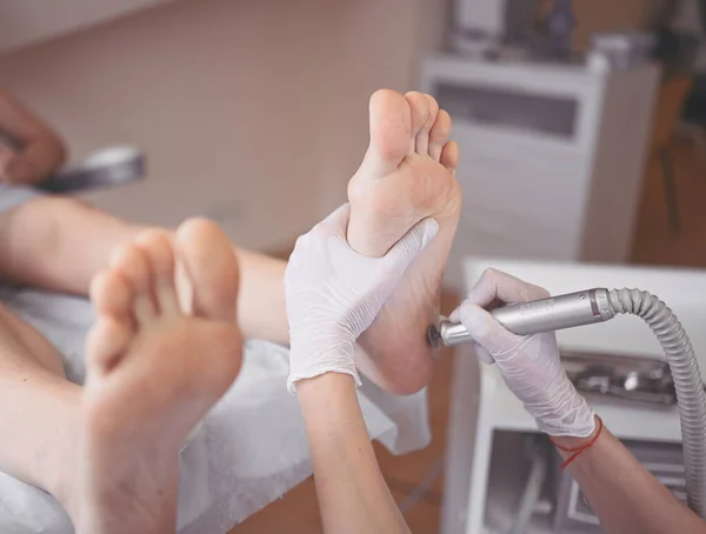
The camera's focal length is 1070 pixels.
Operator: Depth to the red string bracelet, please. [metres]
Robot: 0.860 m
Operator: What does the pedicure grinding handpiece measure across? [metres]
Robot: 0.023 m
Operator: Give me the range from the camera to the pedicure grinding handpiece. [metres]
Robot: 0.783 m
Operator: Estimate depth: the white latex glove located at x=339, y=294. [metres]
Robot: 0.829 m
